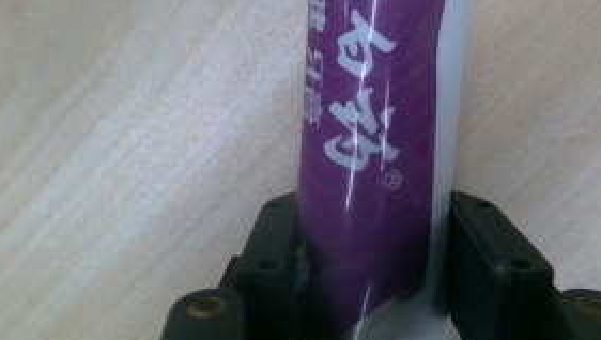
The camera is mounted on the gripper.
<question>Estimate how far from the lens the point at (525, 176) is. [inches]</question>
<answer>It's 4.2 inches away.</answer>
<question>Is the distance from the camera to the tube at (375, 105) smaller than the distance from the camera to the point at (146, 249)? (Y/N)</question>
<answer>Y</answer>
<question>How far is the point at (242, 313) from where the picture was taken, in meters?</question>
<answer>About 0.067 meters from the camera.</answer>
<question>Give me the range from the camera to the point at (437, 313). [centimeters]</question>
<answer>Looks like 8.2 centimeters.</answer>
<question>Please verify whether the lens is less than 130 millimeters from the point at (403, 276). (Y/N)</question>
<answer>Y</answer>
